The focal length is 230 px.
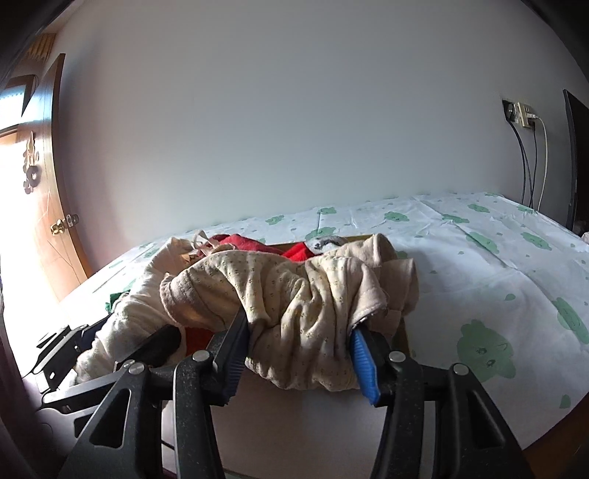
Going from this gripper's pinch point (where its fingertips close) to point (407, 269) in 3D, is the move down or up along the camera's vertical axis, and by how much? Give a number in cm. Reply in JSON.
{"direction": "up", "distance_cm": 2.7}

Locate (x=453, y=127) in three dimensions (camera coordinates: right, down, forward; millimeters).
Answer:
(433, -351, 447)

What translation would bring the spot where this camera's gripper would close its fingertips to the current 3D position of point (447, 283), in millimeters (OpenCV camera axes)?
(152, -6, 66)

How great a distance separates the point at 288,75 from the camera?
46.3 centimetres

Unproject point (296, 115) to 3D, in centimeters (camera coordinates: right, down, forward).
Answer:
(-0.2, -35.8, 50.8)

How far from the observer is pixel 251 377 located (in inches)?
5.70

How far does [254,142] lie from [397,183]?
1.303 ft

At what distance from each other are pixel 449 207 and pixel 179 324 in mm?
515

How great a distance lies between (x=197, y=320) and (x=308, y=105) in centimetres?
56.7

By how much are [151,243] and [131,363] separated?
715 millimetres

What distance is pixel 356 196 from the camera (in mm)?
572

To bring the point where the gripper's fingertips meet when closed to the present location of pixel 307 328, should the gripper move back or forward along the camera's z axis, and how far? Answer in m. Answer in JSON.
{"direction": "back", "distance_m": 0.028}

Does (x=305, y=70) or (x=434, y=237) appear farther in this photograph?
(x=305, y=70)

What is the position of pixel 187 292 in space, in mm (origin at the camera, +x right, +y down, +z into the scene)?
(-65, 23, 122)

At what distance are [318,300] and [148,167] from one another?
78.5cm

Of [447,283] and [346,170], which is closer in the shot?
[447,283]

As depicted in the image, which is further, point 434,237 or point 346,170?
point 346,170

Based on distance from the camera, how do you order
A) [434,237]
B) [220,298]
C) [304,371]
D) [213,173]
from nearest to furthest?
[304,371] → [220,298] → [434,237] → [213,173]

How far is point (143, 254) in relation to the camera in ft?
1.791

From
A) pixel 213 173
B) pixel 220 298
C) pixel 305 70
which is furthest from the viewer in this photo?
pixel 213 173

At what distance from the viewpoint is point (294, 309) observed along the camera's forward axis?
10.5cm

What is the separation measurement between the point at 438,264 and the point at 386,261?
0.499ft

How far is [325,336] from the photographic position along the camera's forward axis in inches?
3.94

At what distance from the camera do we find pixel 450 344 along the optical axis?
0.429ft

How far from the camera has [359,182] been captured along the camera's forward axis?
557 millimetres

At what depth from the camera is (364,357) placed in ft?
0.265

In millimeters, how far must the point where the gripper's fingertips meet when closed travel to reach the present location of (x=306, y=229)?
319
